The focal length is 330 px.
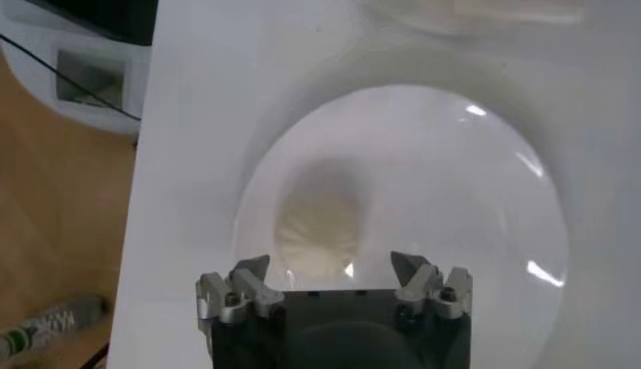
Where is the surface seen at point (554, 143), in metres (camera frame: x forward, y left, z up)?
(0.331, -0.235, 0.047)

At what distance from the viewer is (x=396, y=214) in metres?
0.326

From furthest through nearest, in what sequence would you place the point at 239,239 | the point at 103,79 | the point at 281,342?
the point at 103,79, the point at 239,239, the point at 281,342

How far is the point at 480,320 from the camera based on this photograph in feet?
1.077

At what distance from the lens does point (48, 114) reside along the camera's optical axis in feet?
3.427

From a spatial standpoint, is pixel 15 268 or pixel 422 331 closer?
pixel 422 331

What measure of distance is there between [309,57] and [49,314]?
1.199 metres

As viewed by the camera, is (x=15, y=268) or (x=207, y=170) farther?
(x=15, y=268)

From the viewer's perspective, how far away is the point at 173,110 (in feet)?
1.061

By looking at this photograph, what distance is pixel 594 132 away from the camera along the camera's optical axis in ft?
1.088

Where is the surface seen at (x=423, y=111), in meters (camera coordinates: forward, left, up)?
(0.309, -0.094, 0.073)

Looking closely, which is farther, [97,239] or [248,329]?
[97,239]

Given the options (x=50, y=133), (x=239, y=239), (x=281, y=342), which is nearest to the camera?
(x=281, y=342)

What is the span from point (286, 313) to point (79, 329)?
47.88 inches

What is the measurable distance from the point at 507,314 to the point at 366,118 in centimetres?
23.8

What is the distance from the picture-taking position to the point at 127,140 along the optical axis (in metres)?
1.053

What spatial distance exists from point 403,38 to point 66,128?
1.156m

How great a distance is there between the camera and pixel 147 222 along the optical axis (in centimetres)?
32.5

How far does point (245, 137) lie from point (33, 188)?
1125 millimetres

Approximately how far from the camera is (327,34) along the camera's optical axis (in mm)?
324

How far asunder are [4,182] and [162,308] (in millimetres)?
1134

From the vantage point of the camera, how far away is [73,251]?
106.3 cm

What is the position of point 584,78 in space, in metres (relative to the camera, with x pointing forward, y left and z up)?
(0.330, -0.265, 0.113)
